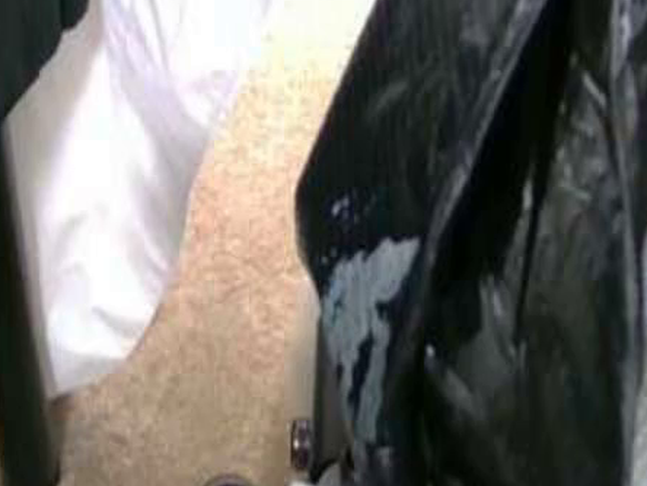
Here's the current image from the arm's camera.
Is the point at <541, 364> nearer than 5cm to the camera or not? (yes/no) No
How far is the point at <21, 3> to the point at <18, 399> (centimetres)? 15.5cm
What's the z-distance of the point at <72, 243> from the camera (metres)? 0.297m
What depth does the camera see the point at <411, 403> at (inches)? 3.5in
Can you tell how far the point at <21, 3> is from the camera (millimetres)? 196mm
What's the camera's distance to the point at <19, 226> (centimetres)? 27.0cm
